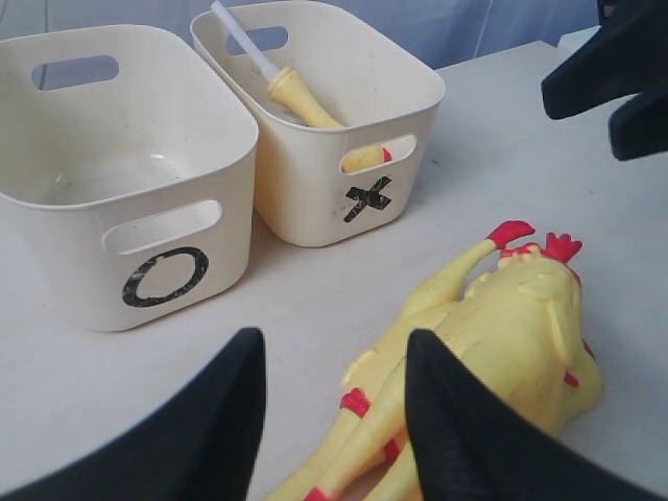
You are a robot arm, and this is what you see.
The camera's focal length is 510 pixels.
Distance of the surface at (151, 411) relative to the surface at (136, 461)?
The real-world distance between the surface at (136, 461) and the surface at (151, 411) is approximately 33.0 centimeters.
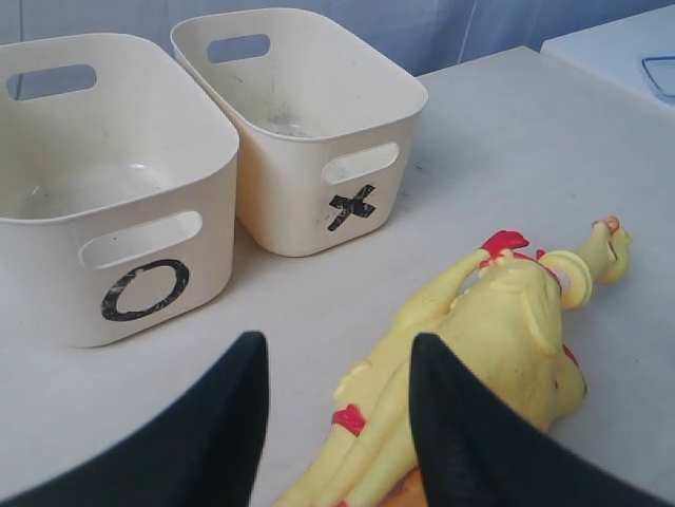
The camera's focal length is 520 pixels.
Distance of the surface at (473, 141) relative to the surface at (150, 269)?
The real-world distance between the surface at (150, 269) and the surface at (473, 141) is approximately 48.1 centimeters.
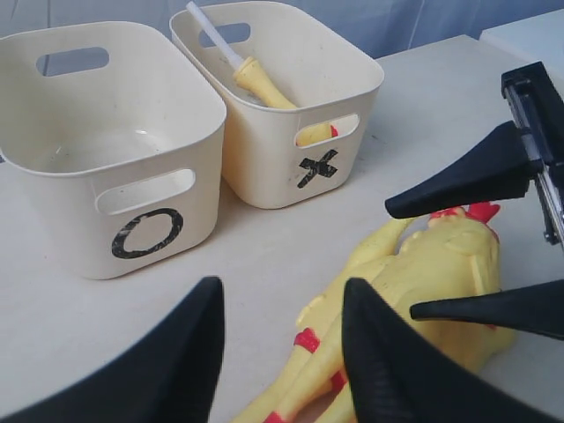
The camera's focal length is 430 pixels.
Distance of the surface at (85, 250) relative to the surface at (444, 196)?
The real-world distance between the surface at (444, 196) and the surface at (85, 250) is approximately 29.3 centimeters.
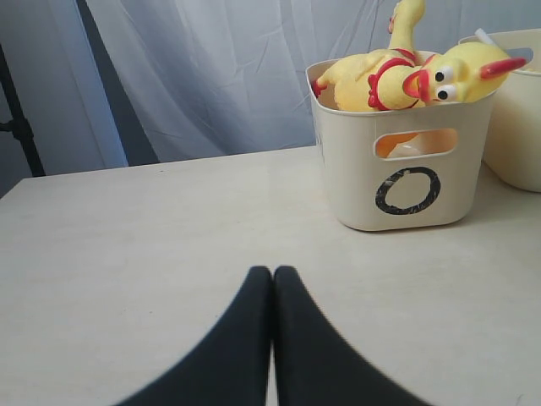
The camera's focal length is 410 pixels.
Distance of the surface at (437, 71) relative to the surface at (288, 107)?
The real-world distance between the surface at (288, 107) and the surface at (437, 71) is approximately 59.3 centimeters.
